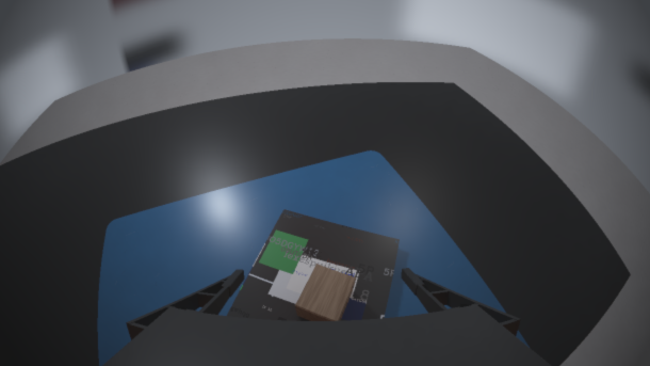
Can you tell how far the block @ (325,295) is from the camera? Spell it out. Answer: One hundred eighty-seven millimetres.
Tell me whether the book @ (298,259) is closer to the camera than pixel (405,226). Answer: Yes.
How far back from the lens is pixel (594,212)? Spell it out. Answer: One thousand three hundred seventy-six millimetres.
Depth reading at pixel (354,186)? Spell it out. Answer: Three hundred twenty-three millimetres.
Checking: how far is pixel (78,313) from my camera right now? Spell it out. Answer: One hundred seventy-three millimetres.
